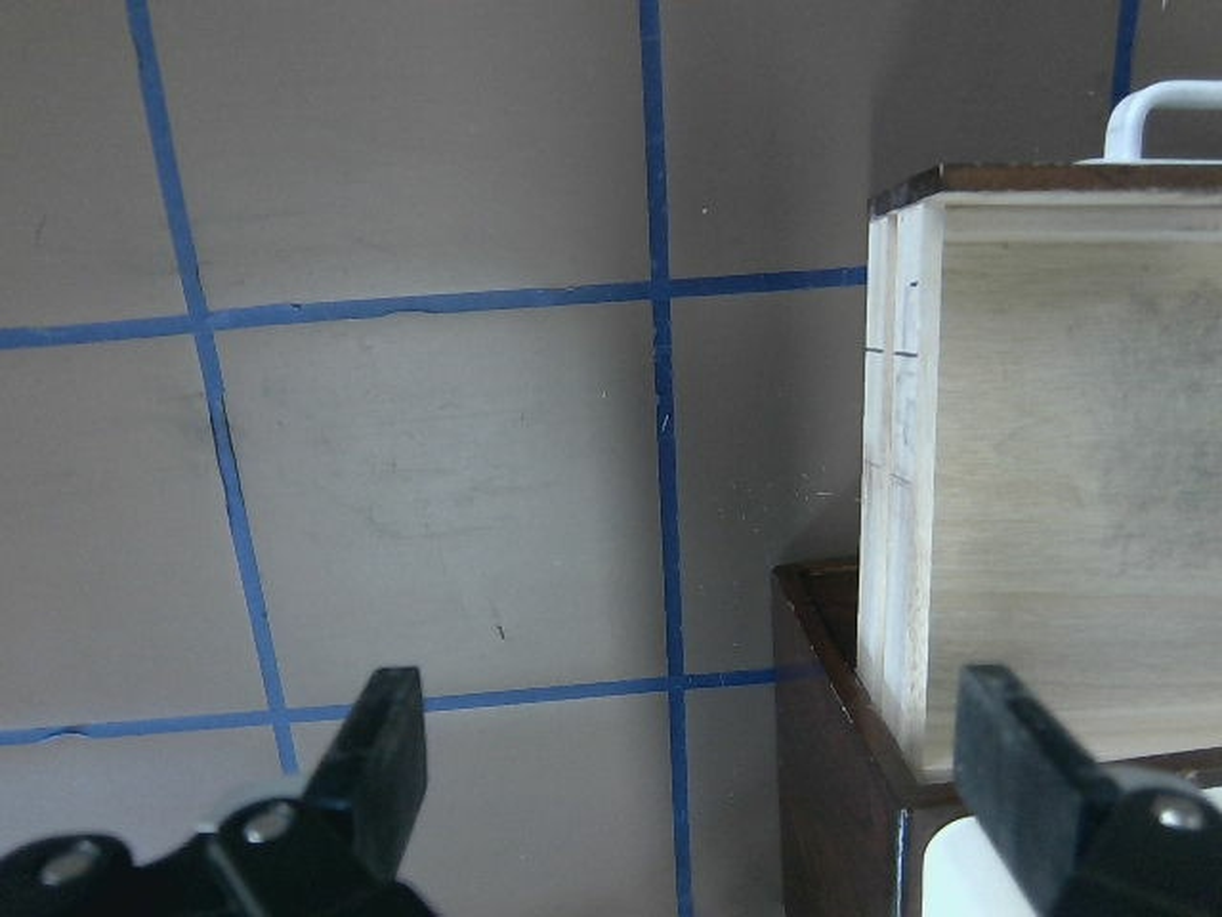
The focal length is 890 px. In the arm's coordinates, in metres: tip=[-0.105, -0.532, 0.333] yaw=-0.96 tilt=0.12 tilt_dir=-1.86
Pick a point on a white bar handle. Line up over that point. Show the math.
White bar handle: pixel (1177, 94)
Where the gripper would land: (614, 347)
Error right in the image ≈ 0.205 m
Error up in the image ≈ 0.109 m
Image right, in the arm's axes = (cos(yaw), sin(yaw)) = (cos(-0.96), sin(-0.96)) = (0.574, -0.819)
Image up, in the arm's axes = (-sin(yaw), cos(yaw)) = (0.819, 0.574)
Move = error right × image right + error up × image up = 0.205 × (0.574, -0.819) + 0.109 × (0.819, 0.574) = (0.207, -0.105) m
Target = tip + move = (-0.105, -0.532) + (0.207, -0.105) = (0.102, -0.637) m
Length of the move = √(0.207² + (-0.105)²) = 0.232 m
Lined up before moving (within 0.02 m)? 0.232 ≥ 0.02, so no
